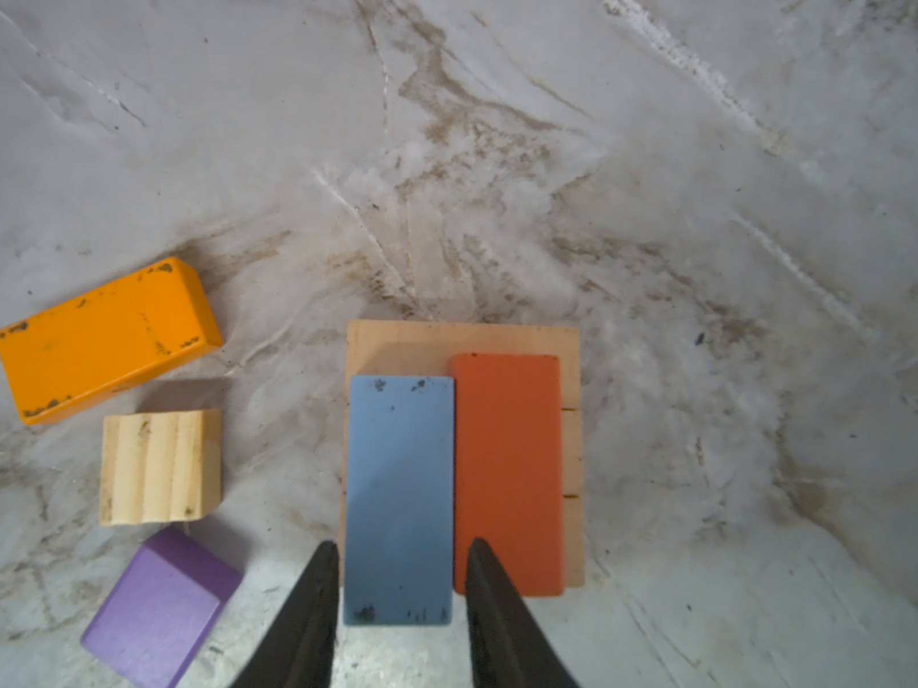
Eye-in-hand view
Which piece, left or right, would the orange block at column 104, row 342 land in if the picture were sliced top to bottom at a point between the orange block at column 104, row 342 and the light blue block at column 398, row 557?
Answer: left
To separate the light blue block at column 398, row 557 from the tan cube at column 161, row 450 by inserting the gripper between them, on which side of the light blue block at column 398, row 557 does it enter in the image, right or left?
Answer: left
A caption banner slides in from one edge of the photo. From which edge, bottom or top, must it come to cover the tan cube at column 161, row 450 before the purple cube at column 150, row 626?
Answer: top
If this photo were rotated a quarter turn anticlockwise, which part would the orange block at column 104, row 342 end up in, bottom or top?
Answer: bottom
